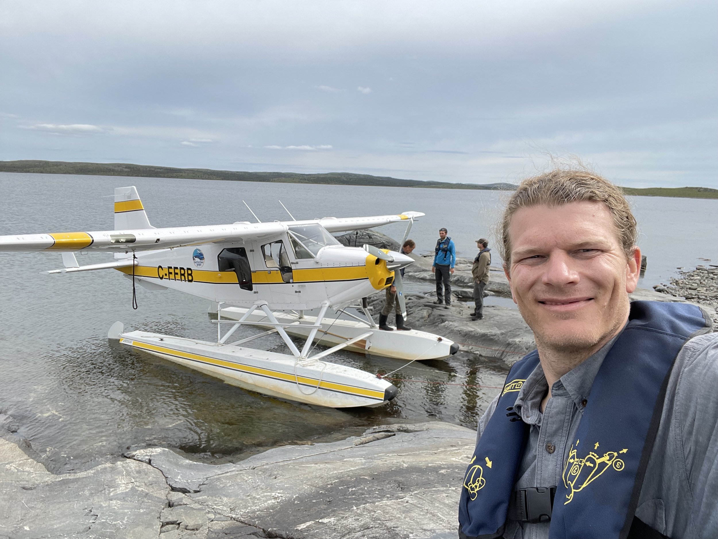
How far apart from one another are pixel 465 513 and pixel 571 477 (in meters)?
0.48

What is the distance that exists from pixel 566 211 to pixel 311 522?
3081mm

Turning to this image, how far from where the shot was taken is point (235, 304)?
34.5ft

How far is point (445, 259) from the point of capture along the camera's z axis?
42.1 feet

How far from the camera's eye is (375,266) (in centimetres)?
845

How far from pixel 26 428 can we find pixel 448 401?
23.5 feet

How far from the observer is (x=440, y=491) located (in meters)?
3.74

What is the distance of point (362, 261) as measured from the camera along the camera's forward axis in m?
8.57

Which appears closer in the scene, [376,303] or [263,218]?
[376,303]

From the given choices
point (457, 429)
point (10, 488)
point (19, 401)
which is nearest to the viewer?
point (10, 488)

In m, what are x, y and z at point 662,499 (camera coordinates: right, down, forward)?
(0.72, 0.54, 1.05)

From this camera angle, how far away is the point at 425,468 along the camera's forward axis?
440 cm

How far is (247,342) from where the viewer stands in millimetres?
11758

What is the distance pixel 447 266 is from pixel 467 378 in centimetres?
426

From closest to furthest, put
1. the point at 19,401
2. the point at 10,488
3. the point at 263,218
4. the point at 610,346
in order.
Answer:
1. the point at 610,346
2. the point at 10,488
3. the point at 19,401
4. the point at 263,218

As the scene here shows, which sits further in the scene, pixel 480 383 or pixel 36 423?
pixel 480 383

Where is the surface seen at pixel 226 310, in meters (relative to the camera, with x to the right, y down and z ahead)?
(-4.09, 1.28, 13.66)

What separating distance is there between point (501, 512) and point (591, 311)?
2.27 ft

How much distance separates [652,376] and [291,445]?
5.99 meters

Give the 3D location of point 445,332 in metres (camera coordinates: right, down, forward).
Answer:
(2.31, 1.67, 11.77)

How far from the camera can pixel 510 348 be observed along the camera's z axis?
10.5 metres

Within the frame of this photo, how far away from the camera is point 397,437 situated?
6.11 meters

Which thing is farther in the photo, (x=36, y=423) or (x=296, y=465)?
(x=36, y=423)
